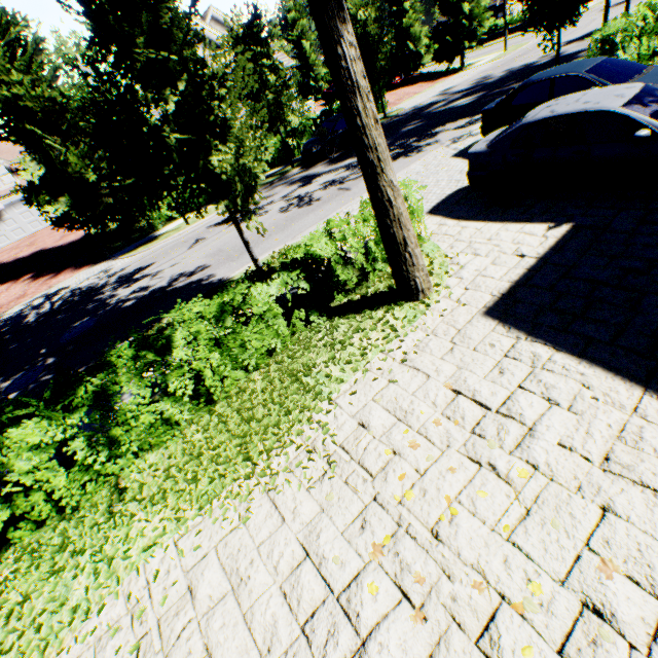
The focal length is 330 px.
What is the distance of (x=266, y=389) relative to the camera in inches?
212

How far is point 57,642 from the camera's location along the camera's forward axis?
11.4 ft

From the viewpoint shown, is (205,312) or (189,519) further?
(205,312)

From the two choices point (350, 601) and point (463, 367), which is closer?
point (350, 601)

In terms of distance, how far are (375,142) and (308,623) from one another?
18.0ft

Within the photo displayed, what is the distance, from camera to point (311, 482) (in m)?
3.89

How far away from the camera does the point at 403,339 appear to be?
5184 millimetres

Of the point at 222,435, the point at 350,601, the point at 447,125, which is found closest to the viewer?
the point at 350,601

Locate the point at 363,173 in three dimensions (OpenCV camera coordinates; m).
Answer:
(0.51, -2.29, 4.84)

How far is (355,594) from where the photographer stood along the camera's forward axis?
9.59 feet

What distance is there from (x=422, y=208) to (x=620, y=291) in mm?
3873

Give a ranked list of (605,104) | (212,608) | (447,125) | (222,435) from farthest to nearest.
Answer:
(447,125) → (605,104) → (222,435) → (212,608)

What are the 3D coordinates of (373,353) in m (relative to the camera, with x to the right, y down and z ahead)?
(0.71, 0.38, 5.24)

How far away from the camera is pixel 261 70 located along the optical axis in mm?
15727

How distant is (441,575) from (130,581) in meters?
3.40

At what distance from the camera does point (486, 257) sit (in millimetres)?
6199

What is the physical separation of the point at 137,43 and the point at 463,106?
17445 mm

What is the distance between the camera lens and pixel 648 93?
18.7 feet

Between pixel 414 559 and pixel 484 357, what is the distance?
2.61 metres

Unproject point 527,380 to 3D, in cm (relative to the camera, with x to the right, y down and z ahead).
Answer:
(240, 63, 396)

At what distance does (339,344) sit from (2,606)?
5.39m

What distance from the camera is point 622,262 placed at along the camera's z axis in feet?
16.2

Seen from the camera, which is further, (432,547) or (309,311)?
(309,311)
